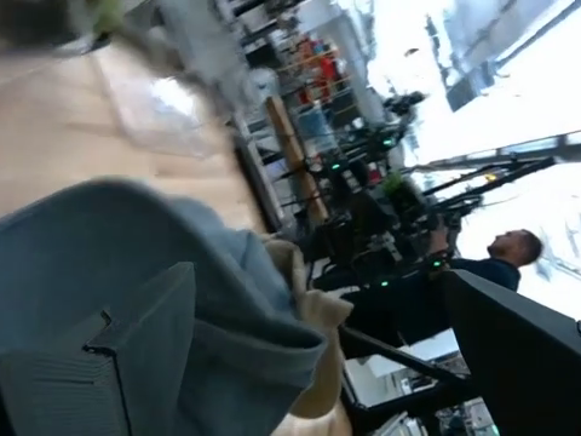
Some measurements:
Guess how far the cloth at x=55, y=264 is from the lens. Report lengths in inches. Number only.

8.9

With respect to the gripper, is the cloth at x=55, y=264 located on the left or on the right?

left

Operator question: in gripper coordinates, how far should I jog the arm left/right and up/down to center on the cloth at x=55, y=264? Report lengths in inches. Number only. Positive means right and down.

[-6.2, 1.8]

